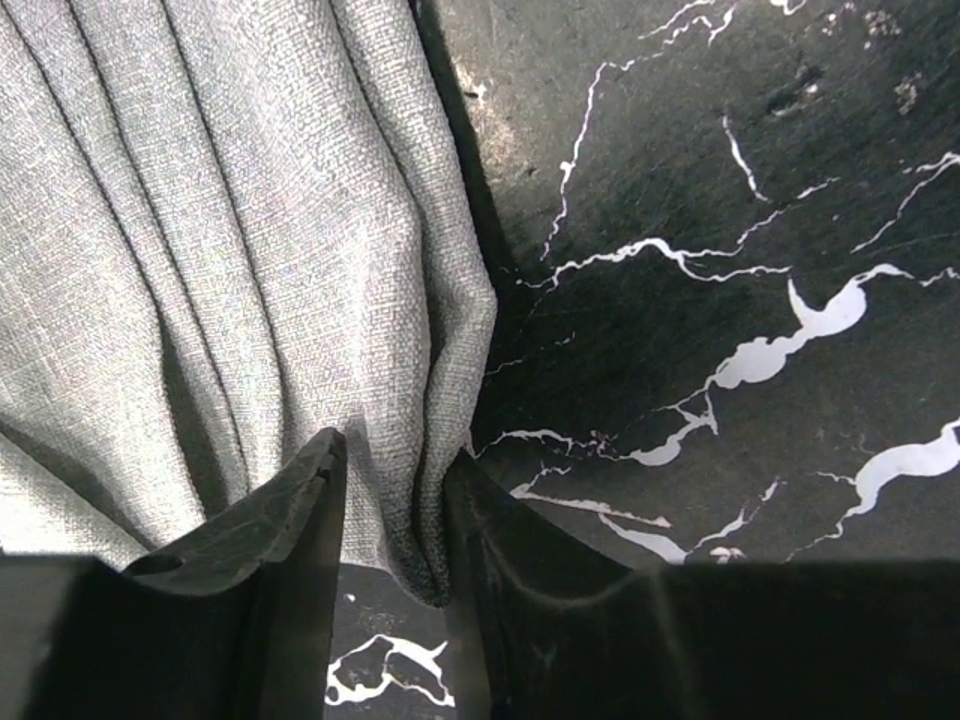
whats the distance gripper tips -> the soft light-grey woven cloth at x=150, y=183 About 7.9 cm
